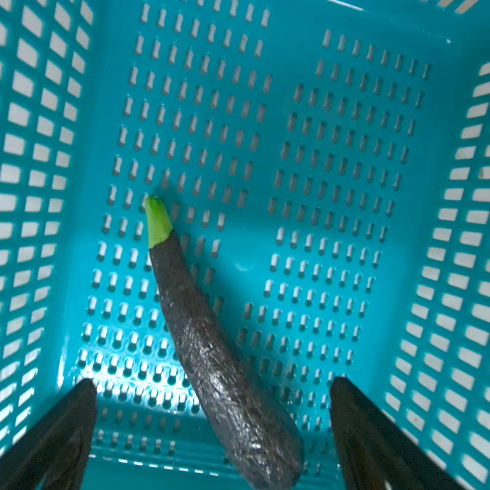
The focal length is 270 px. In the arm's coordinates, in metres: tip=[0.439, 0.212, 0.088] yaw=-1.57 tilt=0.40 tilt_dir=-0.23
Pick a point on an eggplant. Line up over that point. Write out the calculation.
Eggplant: pixel (193, 335)
Going straight down, the gripper lands at: (202, 338)
Gap right in the picture ≈ -0.005 m
Gap up in the picture ≈ 0.001 m
Picture right, in the arm's axes = (cos(yaw), sin(yaw)) = (cos(-1.57), sin(-1.57)) = (0.001, -1.000)
Picture up, in the arm's axes = (-sin(yaw), cos(yaw)) = (1.000, 0.001)
Move = gap right × picture right + gap up × picture up = -0.005 × (0.001, -1.000) + 0.001 × (1.000, 0.001) = (0.001, 0.005) m
Target = tip + move = (0.439, 0.212) + (0.001, 0.005) = (0.440, 0.217) m
Length of the move = √(0.001² + 0.005²) = 0.005 m
Lined up before moving (within 0.02 m)? 0.005 < 0.02, so yes
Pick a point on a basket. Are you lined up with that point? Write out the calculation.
Basket: pixel (320, 170)
Going straight down, the gripper lands at: (202, 338)
Gap right in the picture ≈ 0.071 m
Gap up in the picture ≈ 0.082 m
Picture right, in the arm's axes = (cos(yaw), sin(yaw)) = (cos(-1.57), sin(-1.57)) = (0.001, -1.000)
Picture up, in the arm's axes = (-sin(yaw), cos(yaw)) = (1.000, 0.001)
Move = gap right × picture right + gap up × picture up = 0.071 × (0.001, -1.000) + 0.082 × (1.000, 0.001) = (0.082, -0.071) m
Target = tip + move = (0.439, 0.212) + (0.082, -0.071) = (0.521, 0.141) m
Length of the move = √(0.082² + (-0.071)²) = 0.108 m
Lined up (within 0.02 m)? 0.108 ≥ 0.02, so no
